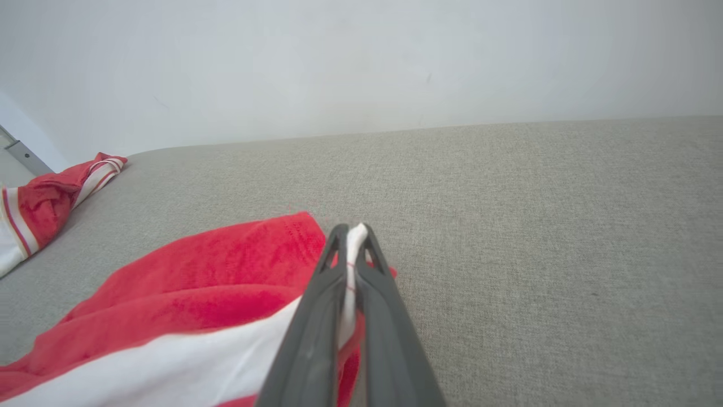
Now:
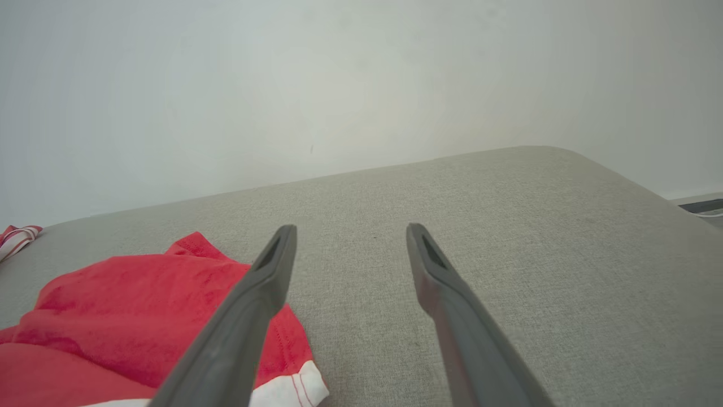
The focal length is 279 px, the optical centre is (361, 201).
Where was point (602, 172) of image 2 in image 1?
out of view
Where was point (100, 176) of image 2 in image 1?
[184, 99]
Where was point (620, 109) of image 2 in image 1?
out of view
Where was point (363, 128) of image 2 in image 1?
[513, 54]
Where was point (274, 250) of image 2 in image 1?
on the gripper
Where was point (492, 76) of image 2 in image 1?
out of view
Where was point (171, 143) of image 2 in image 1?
[255, 64]
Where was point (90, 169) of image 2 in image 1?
[174, 91]
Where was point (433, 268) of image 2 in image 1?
on the gripper
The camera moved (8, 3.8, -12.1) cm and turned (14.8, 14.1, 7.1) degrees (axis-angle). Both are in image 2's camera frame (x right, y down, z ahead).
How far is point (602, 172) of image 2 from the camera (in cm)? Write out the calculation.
Match in image 1: out of view, so can't triangulate
Depth by eye ~ 34.6 cm
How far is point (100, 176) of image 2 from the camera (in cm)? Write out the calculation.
Match in image 1: (184, 99)
Lens distortion: too large to triangulate
Depth by eye ~ 60.8 cm
